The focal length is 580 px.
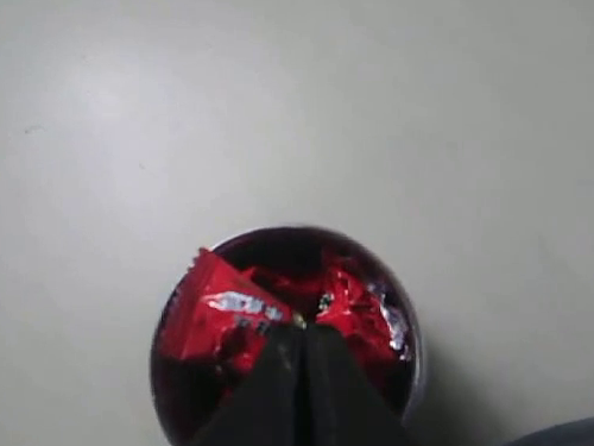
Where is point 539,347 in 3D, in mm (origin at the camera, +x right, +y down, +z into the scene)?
(85, 44, 206)

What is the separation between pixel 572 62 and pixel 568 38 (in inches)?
0.44

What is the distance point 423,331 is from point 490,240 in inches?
1.67

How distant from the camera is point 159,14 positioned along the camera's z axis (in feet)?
0.89

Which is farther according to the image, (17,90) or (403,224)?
(17,90)

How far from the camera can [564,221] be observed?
0.22 metres

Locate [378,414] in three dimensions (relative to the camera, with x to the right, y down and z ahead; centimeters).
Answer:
(1.2, 2.7, 8.4)

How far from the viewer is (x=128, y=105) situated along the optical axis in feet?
0.86

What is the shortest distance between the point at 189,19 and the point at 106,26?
0.04m

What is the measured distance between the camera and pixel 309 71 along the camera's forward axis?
0.25m

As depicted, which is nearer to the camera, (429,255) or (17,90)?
(429,255)

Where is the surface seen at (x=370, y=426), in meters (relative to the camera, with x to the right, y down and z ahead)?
(0.010, 0.028, 0.080)

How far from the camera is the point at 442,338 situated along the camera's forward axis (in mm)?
212

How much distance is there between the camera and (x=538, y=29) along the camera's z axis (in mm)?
241

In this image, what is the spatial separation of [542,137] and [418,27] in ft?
0.23

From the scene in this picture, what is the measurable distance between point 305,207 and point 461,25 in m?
0.10

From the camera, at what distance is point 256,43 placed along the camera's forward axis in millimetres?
260

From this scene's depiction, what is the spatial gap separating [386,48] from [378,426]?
0.655 ft

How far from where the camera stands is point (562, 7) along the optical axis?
242 mm

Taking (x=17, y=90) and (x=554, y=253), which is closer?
(x=554, y=253)

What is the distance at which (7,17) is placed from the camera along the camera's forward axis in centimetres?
28.5
